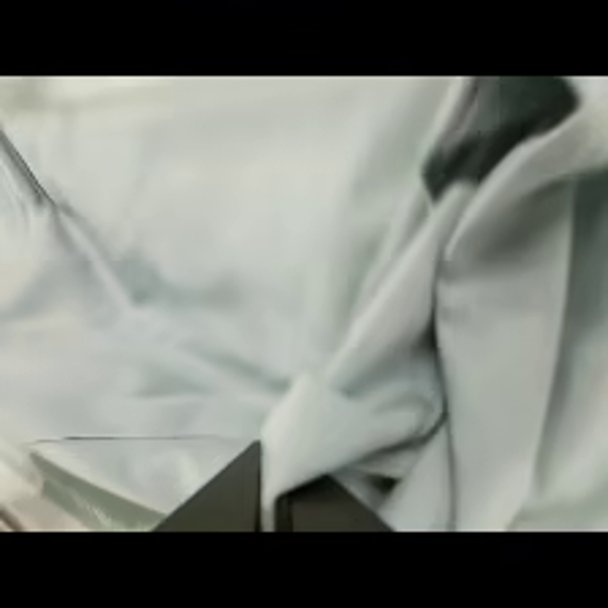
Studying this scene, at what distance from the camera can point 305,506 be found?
14.5 centimetres
